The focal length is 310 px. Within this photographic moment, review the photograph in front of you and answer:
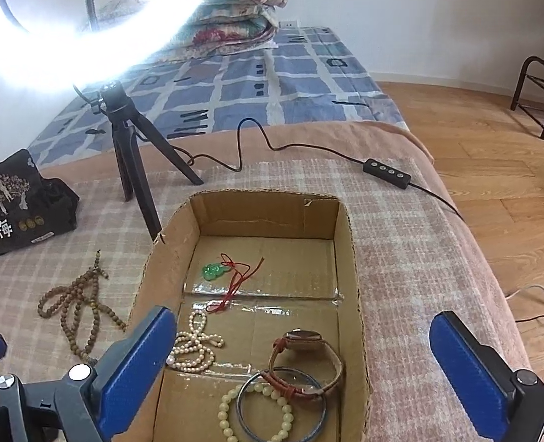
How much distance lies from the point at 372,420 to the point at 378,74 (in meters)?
1.687

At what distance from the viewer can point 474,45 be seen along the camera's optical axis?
1261mm

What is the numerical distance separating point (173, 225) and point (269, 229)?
10.5 cm

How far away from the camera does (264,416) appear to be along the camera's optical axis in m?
0.211

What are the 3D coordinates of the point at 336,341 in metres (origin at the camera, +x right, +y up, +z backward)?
(0.057, -0.108, -0.257)

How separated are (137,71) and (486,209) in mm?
1298

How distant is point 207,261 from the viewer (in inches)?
12.84

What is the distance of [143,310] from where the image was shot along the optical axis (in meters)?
0.236

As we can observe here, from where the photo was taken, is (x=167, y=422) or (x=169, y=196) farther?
(x=169, y=196)

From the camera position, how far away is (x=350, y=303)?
0.241 metres

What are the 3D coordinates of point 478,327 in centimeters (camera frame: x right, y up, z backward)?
(20.3, -10.7, -24.1)

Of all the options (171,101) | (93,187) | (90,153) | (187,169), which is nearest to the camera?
(187,169)

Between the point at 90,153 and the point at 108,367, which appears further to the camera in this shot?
the point at 90,153

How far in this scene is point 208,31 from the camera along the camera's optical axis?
90.3 centimetres

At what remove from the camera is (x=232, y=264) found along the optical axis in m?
0.319

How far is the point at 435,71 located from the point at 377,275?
1.672 meters

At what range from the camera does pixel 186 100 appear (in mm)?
702

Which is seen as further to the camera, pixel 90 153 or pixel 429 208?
pixel 90 153

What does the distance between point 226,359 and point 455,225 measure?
31.1 centimetres

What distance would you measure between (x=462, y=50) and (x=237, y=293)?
1831mm

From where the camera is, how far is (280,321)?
0.902ft

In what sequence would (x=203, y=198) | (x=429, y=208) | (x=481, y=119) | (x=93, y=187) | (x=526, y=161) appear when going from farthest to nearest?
(x=481, y=119) > (x=526, y=161) > (x=93, y=187) > (x=429, y=208) > (x=203, y=198)

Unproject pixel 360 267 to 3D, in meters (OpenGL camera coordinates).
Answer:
(0.093, -0.049, -0.310)
